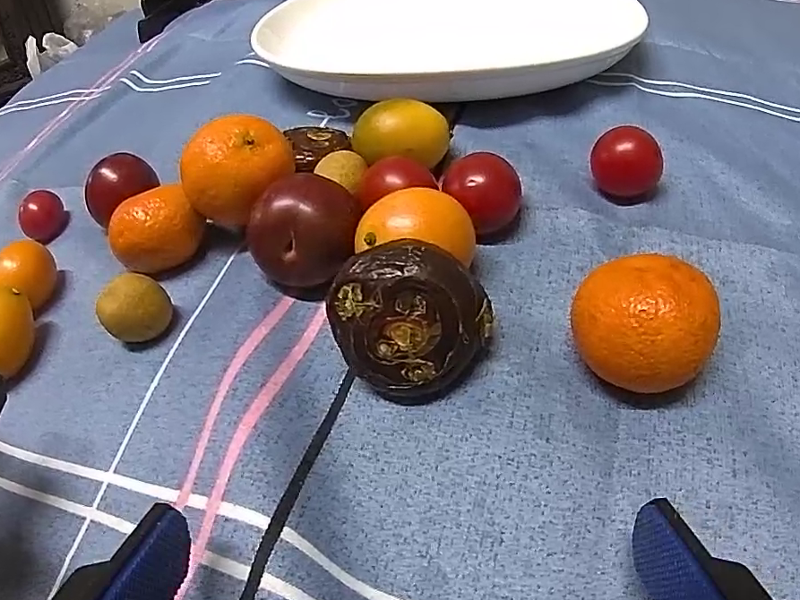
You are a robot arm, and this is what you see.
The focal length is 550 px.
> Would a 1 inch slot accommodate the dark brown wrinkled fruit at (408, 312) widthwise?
no
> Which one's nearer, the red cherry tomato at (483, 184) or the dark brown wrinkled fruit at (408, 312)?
the dark brown wrinkled fruit
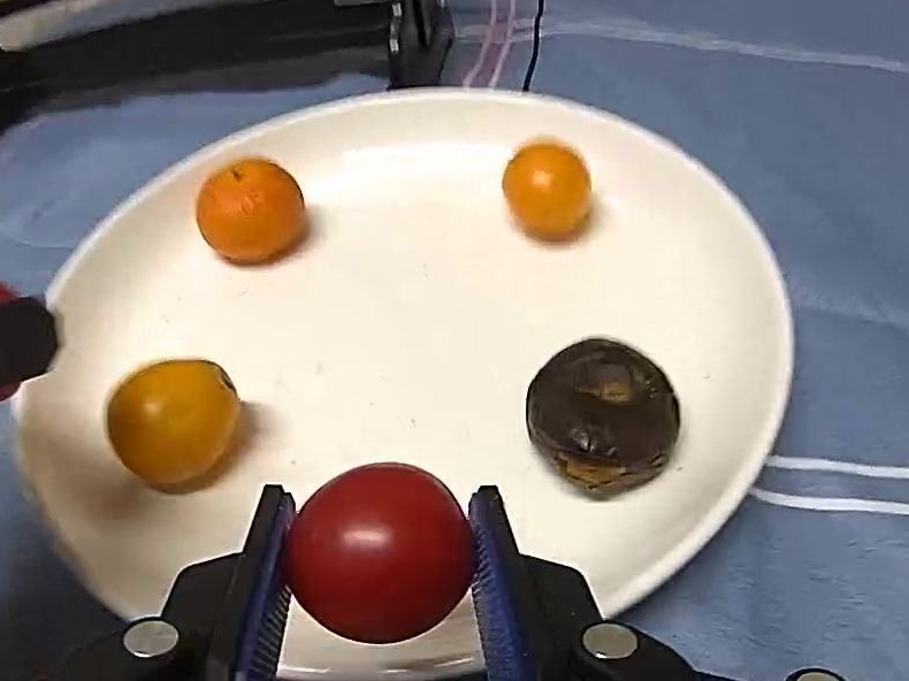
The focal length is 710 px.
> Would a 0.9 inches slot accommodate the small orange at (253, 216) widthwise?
no
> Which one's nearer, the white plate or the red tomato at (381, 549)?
the red tomato
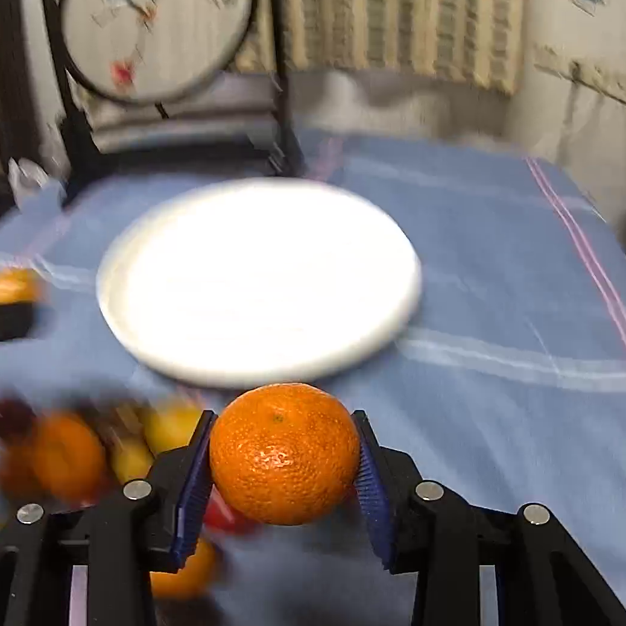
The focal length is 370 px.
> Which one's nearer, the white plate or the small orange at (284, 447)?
the small orange
